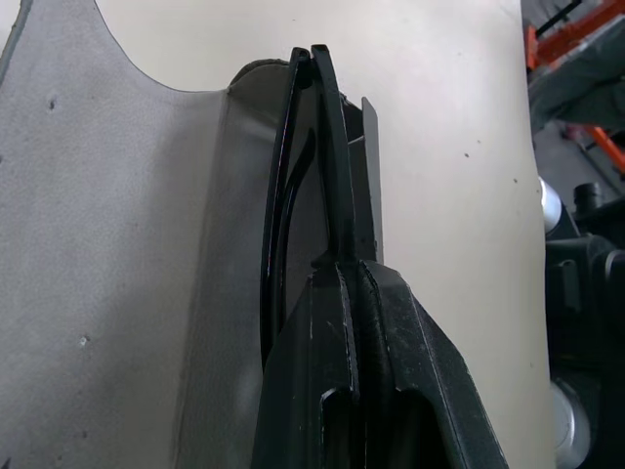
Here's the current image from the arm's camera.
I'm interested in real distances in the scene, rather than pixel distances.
line length the point at [265, 332] to the point at [146, 348] = 3 cm
the point at [41, 160] / the point at [582, 295] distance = 39 cm
the point at [41, 160] distance from viewpoint = 11 cm
depth reading for the point at [582, 295] = 33 cm
